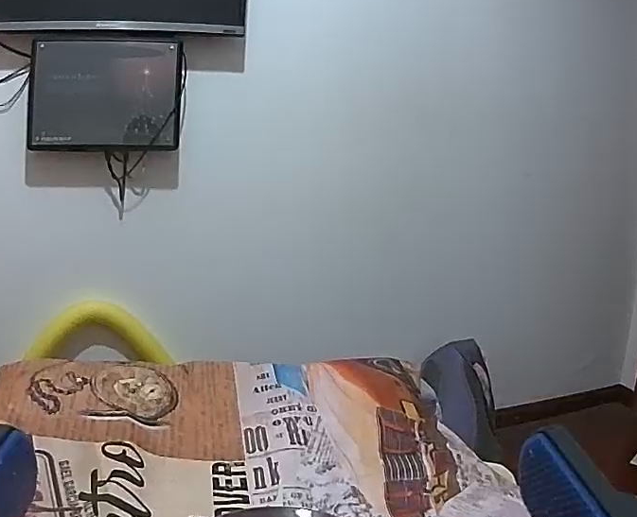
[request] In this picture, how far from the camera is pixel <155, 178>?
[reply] ~4.9 ft
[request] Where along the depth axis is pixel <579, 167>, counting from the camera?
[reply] ~6.6 ft
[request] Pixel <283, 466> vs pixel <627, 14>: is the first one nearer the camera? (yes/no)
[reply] yes
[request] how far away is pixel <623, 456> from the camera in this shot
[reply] ~6.0 ft
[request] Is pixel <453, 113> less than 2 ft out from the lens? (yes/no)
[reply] no
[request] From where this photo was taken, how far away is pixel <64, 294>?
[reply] ~4.8 ft
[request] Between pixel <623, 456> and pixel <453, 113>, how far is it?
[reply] ~4.5 ft
